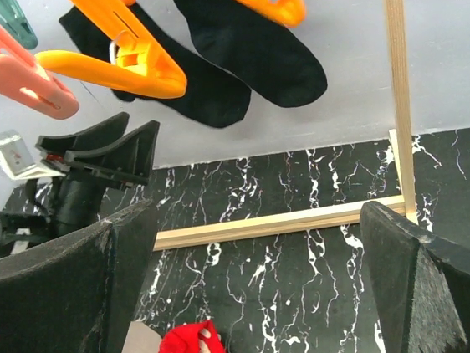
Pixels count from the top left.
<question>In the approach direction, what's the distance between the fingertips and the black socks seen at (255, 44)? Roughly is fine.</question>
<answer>289 mm more.</answer>
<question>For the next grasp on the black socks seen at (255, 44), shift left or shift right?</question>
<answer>Left!</answer>
